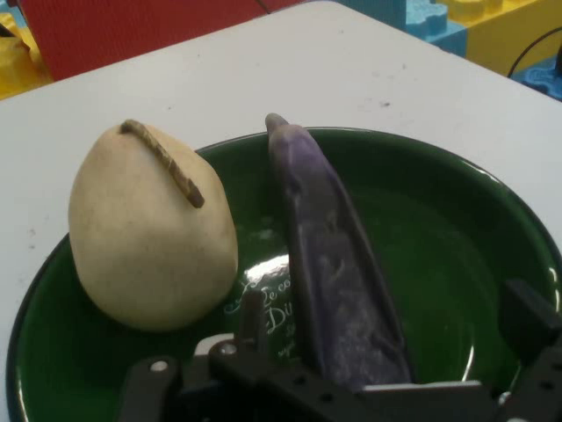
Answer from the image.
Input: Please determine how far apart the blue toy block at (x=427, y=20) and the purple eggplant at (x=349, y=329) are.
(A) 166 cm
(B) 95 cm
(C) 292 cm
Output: B
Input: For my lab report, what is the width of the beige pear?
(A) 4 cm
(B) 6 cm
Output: B
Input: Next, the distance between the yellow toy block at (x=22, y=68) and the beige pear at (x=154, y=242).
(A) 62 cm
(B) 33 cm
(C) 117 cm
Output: A
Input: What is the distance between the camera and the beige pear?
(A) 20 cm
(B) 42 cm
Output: A
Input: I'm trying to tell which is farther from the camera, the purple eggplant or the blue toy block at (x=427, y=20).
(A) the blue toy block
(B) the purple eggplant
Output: A
